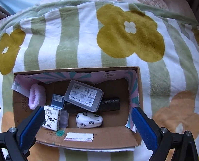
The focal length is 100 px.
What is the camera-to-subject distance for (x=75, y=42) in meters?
0.321

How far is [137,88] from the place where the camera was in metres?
0.203

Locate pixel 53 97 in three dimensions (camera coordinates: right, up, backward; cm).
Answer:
(-12.8, -4.9, -26.7)

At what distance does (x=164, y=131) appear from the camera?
0.227 ft

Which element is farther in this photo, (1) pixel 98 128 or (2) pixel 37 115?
(1) pixel 98 128

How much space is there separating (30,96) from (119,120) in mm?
266

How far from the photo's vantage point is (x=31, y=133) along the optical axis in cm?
6.9

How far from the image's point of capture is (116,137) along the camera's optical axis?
0.210 metres

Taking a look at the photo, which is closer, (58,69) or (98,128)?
(58,69)

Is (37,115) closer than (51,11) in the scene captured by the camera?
Yes

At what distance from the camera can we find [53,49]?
0.307 metres

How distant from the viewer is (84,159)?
9.91 inches

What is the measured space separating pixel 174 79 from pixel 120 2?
38.0cm

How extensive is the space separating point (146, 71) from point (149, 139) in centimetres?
24.1

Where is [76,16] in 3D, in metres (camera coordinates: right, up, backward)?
(-0.084, 0.259, -0.352)

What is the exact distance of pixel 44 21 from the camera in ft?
1.139

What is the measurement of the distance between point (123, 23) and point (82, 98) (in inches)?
11.24
